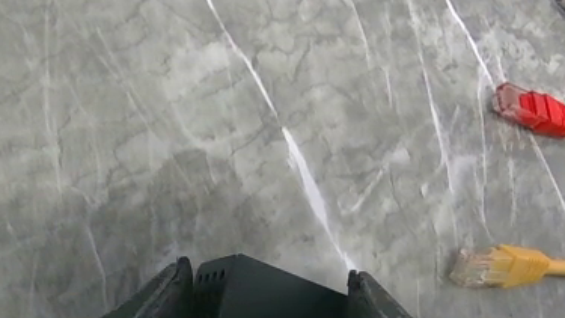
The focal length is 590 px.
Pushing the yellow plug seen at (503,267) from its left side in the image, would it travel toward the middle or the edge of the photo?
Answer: The edge.
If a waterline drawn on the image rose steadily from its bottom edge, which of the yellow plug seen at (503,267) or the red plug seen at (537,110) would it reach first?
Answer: The yellow plug.
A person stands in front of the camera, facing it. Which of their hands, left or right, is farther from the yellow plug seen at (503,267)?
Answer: Right.
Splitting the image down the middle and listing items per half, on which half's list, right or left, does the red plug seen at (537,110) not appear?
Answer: Left.
